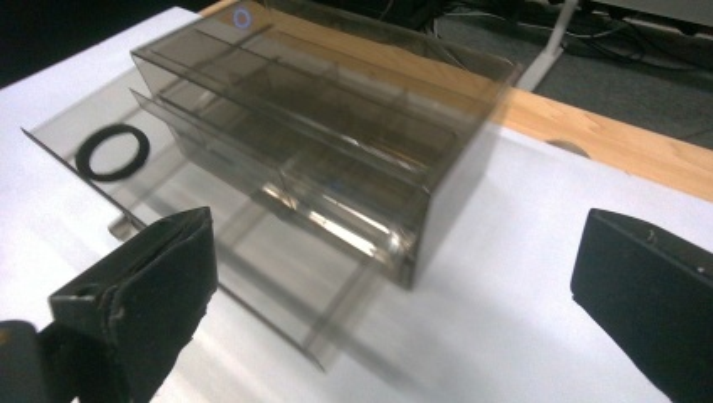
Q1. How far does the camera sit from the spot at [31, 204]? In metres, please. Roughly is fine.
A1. Around 0.31 metres.

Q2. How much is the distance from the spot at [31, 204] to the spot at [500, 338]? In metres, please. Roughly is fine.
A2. Best guess: 0.38 metres.

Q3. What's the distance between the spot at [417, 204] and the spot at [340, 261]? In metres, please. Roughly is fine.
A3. Roughly 0.11 metres.

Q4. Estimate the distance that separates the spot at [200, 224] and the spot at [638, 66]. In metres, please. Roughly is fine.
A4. 1.96 metres

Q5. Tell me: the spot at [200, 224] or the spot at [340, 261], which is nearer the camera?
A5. The spot at [200, 224] is closer to the camera.

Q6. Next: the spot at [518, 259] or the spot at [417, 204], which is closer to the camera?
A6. Closer: the spot at [417, 204]

